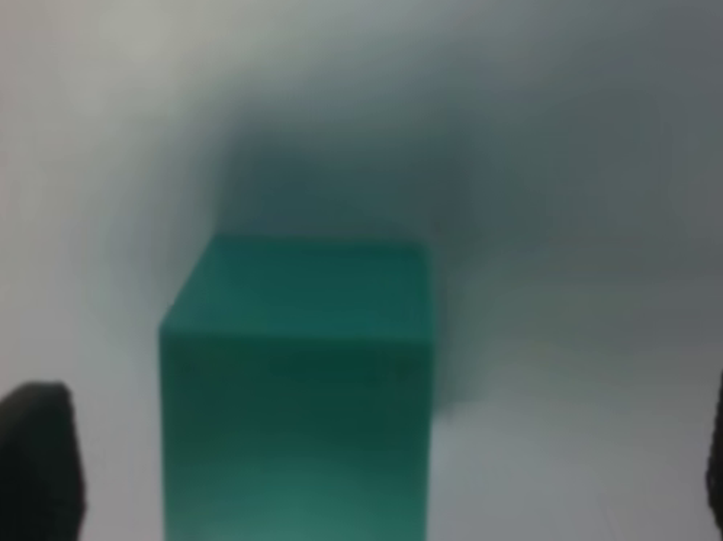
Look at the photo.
Q1. So is the cube at (298, 389) left of the fingers, or right of them?
A1. left

